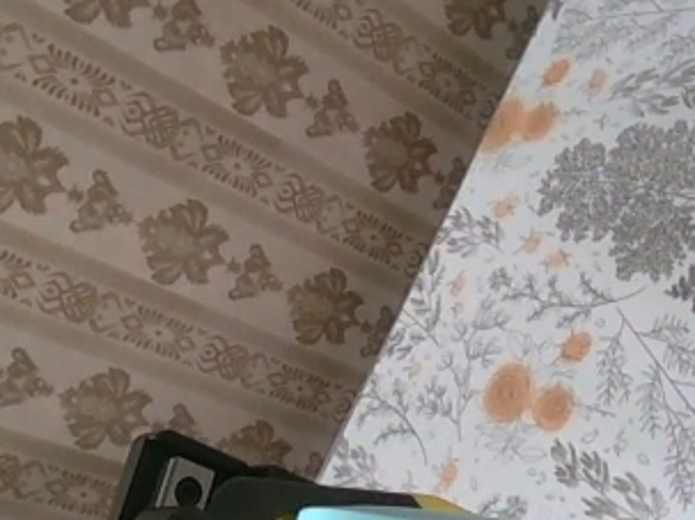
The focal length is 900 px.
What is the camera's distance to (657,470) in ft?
1.53

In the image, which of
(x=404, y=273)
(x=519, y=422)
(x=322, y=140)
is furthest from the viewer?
(x=404, y=273)

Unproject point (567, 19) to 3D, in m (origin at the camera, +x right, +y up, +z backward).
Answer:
(0.161, 0.175, -0.679)

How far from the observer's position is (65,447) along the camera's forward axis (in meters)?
0.67

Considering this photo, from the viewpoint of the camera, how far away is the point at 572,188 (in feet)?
1.97

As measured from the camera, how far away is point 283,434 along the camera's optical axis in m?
0.76

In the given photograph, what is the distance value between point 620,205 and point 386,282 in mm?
258

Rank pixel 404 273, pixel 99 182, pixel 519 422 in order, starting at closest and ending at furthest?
pixel 519 422 < pixel 99 182 < pixel 404 273

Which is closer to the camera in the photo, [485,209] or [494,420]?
[494,420]

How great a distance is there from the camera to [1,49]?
0.60m

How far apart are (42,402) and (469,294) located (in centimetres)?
32.4

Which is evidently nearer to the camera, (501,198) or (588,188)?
(588,188)

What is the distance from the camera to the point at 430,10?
743 mm

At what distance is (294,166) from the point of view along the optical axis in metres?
0.71

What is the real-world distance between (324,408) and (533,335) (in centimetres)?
25.4

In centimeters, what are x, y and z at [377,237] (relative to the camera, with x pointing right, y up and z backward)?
(2.5, 1.8, -76.4)

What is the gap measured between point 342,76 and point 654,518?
0.42 meters

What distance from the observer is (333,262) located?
748 mm

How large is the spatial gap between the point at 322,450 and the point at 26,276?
0.30 m

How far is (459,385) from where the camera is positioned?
2.007 ft

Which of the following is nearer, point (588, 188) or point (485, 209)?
point (588, 188)

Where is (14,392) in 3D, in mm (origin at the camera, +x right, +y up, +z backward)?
(-244, -98, -644)

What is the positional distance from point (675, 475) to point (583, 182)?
214 mm
